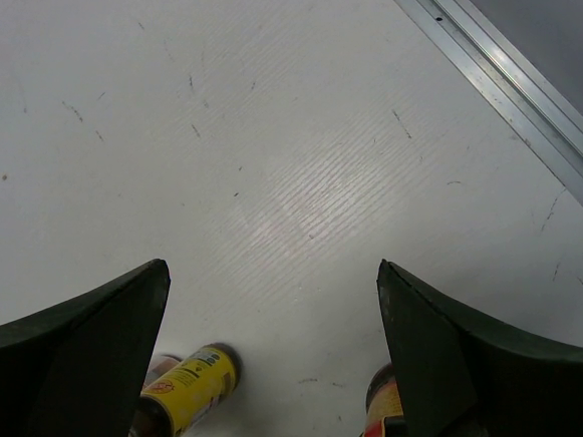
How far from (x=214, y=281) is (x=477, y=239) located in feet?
0.69

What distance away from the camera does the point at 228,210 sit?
1.094 feet

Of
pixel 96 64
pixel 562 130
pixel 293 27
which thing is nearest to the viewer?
pixel 562 130

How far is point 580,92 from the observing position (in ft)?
0.92

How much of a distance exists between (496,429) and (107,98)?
1.319 feet

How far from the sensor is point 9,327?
8.3 cm

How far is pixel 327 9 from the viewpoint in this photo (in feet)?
1.03

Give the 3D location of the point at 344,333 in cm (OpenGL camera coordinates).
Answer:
(4.1, -8.9, -30.1)

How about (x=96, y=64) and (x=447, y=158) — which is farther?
(x=96, y=64)

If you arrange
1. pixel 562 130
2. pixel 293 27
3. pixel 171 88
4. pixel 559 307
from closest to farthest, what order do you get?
pixel 559 307 → pixel 562 130 → pixel 293 27 → pixel 171 88

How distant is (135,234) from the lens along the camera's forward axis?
35.9 cm

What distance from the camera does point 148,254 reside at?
355 millimetres

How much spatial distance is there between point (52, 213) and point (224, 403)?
251 millimetres

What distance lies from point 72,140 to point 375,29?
0.30 m

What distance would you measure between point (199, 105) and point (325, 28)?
124mm

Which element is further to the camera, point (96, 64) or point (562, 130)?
point (96, 64)

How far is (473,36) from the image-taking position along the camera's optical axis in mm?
303

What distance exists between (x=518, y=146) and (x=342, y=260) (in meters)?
0.15

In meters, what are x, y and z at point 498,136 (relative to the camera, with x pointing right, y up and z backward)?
(0.145, 0.057, -0.276)

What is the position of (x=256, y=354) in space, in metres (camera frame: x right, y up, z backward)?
(-0.029, -0.112, -0.321)

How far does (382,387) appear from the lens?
0.25 meters

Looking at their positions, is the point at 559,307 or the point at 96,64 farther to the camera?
the point at 96,64

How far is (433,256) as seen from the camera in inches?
11.23
